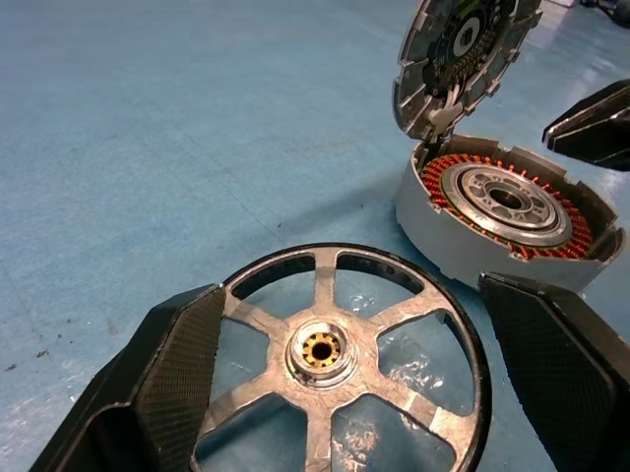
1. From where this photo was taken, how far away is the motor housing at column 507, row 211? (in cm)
About 15.5 cm
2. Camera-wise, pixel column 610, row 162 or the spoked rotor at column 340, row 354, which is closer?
The spoked rotor at column 340, row 354
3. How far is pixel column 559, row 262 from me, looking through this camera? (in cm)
About 13.2 cm
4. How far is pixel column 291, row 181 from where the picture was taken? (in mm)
About 187 mm
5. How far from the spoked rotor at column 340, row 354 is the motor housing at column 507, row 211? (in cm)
About 9.8 cm
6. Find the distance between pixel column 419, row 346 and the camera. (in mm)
About 138 mm
